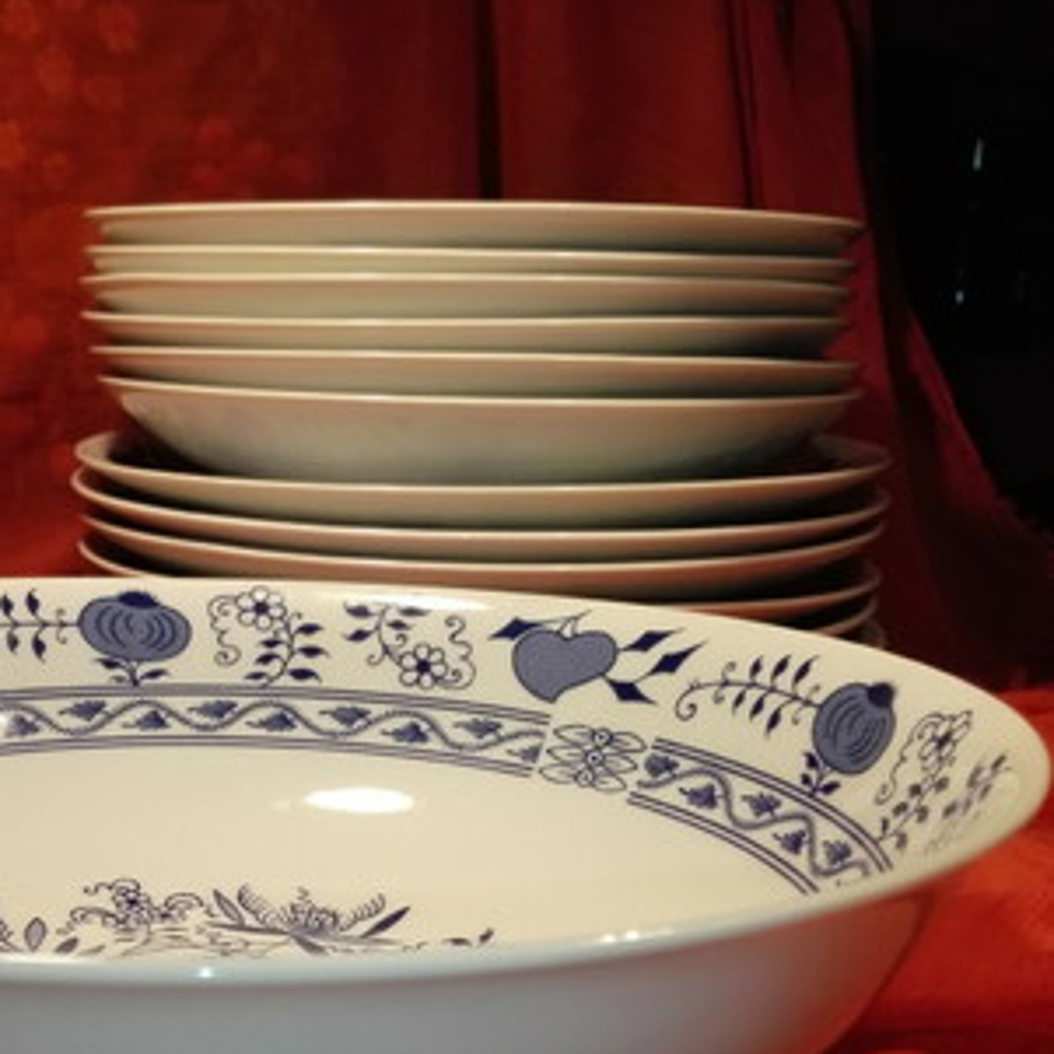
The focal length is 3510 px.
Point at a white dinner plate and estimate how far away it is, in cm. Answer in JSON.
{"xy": [477, 537], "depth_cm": 105.9}
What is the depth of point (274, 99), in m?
1.322
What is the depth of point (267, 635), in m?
1.019
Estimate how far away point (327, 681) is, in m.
1.010
